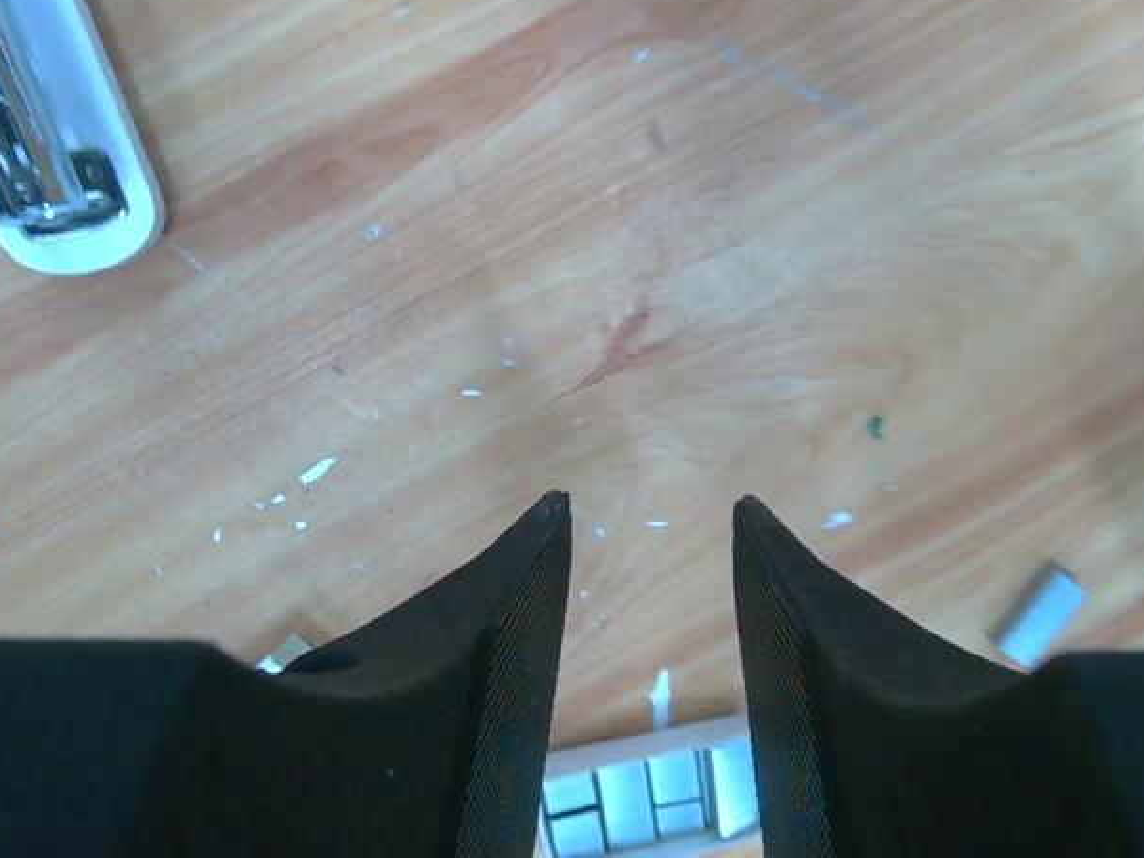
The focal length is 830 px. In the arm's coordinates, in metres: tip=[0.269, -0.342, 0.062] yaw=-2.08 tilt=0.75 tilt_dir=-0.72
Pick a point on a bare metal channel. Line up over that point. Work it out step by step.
Bare metal channel: at (20, 85)
Going straight down, the gripper lands at: (614, 456)
Offset right in the image ≈ -0.108 m
Offset up in the image ≈ 0.073 m
Image right, in the arm's axes = (cos(yaw), sin(yaw)) = (cos(-2.08), sin(-2.08)) = (-0.487, -0.873)
Image up, in the arm's axes = (-sin(yaw), cos(yaw)) = (0.873, -0.487)
Move = offset right · image right + offset up · image up = -0.108 · (-0.487, -0.873) + 0.073 · (0.873, -0.487) = (0.116, 0.059) m
New position = tip + move = (0.269, -0.342) + (0.116, 0.059) = (0.385, -0.283) m
Distance to move = √(0.116² + 0.059²) = 0.130 m
Lined up already (within 0.02 m)? 0.130 ≥ 0.02, so no
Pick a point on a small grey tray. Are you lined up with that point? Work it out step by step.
Small grey tray: at (644, 748)
Going straight down, the gripper lands at: (614, 456)
Offset right in the image ≈ 0.008 m
Offset up in the image ≈ -0.074 m
Image right, in the arm's axes = (cos(yaw), sin(yaw)) = (cos(-2.08), sin(-2.08)) = (-0.487, -0.873)
Image up, in the arm's axes = (-sin(yaw), cos(yaw)) = (0.873, -0.487)
Move = offset right · image right + offset up · image up = 0.008 · (-0.487, -0.873) + (-0.074) · (0.873, -0.487) = (-0.068, 0.029) m
New position = tip + move = (0.269, -0.342) + (-0.068, 0.029) = (0.201, -0.313) m
Distance to move = √((-0.068)² + 0.029²) = 0.074 m
Lined up (within 0.02 m)? 0.074 ≥ 0.02, so no
